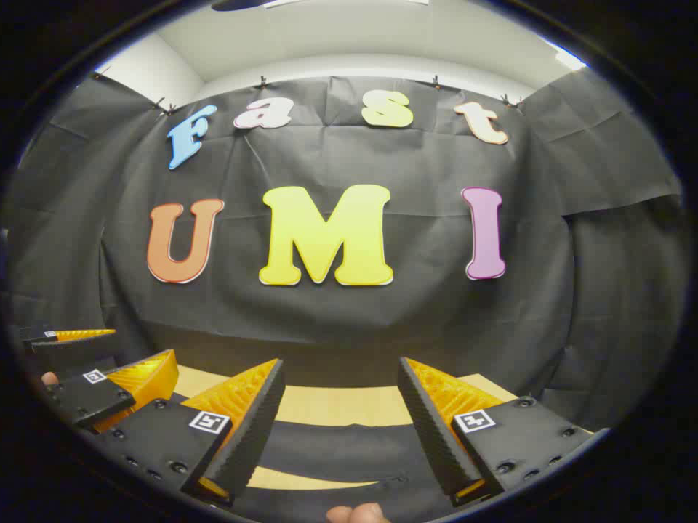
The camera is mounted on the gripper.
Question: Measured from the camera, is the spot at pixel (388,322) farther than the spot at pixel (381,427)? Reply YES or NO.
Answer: YES.

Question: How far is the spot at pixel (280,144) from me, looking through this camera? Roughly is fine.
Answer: Maybe 28 inches.

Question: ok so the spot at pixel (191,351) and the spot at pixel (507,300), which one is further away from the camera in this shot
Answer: The spot at pixel (507,300) sits farther back.

